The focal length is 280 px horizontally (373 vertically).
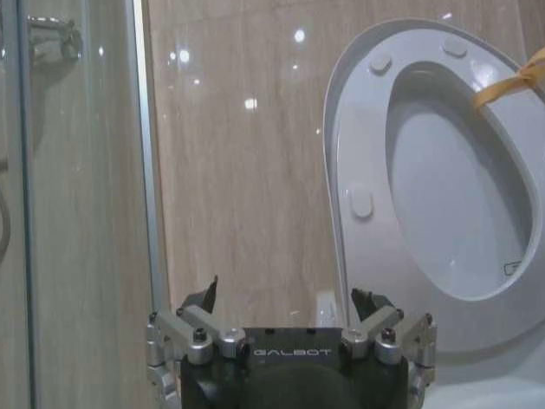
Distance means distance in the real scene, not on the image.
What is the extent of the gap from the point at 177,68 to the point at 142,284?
18.72 inches

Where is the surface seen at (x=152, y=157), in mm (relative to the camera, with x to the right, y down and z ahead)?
(-319, -94, 748)

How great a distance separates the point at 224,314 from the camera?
2.419 ft

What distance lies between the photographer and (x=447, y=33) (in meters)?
0.49

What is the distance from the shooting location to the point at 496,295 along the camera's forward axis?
1.279 ft

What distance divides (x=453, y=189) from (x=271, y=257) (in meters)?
0.43

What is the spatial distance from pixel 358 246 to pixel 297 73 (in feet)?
1.75

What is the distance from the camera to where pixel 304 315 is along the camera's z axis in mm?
724

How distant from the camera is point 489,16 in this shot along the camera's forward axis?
2.717ft

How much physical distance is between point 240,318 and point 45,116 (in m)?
0.68

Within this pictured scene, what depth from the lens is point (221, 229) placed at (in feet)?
2.51

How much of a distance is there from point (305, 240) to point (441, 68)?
42.2cm

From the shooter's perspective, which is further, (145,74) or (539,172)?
(145,74)

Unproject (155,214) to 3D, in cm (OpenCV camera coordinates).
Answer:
(-30.5, 2.0, 72.9)

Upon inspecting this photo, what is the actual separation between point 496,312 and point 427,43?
0.34 m

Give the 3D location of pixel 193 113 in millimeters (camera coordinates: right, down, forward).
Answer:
(-230, -198, 816)

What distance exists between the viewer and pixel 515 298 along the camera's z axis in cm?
39.0

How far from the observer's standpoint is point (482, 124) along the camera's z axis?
456 millimetres

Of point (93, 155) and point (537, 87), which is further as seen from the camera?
point (93, 155)

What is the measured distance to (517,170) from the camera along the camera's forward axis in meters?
0.43
